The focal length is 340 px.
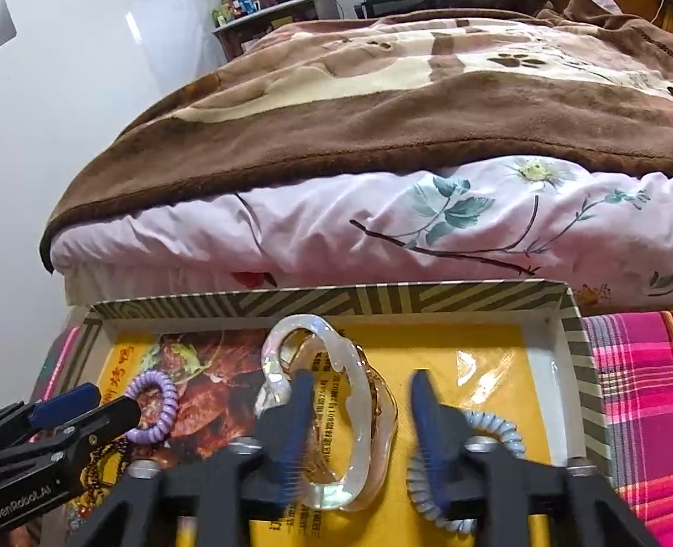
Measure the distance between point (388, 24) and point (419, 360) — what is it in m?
1.491

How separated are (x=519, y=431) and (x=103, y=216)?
24.60 inches

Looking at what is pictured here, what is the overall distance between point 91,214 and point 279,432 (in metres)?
0.597

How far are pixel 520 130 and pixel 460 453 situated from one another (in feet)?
1.426

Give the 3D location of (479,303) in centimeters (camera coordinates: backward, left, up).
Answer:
(-15.5, -6.9, -1.4)

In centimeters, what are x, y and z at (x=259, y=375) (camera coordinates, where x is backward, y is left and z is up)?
(-18.4, 4.4, -5.7)

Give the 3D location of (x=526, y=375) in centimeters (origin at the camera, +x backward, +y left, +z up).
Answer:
(-14.2, -9.2, -4.9)

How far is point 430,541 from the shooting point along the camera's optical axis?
10.6 cm

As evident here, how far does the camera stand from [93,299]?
22.17 inches

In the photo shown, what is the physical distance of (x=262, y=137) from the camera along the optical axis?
1.672ft

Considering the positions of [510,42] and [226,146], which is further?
[510,42]

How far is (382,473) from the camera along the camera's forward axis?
4.84 inches

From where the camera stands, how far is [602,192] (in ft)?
0.879

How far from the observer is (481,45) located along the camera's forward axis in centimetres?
72.2

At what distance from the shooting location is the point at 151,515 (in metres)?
0.051

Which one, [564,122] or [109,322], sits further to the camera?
[564,122]

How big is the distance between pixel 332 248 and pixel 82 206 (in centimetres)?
49.1

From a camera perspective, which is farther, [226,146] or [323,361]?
[226,146]

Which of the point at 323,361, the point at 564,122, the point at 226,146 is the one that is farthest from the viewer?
the point at 226,146

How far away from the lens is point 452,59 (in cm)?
63.4

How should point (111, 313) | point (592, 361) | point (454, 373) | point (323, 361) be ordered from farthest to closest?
point (111, 313), point (323, 361), point (454, 373), point (592, 361)

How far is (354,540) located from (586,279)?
0.321 m

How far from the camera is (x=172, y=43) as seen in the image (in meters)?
1.462
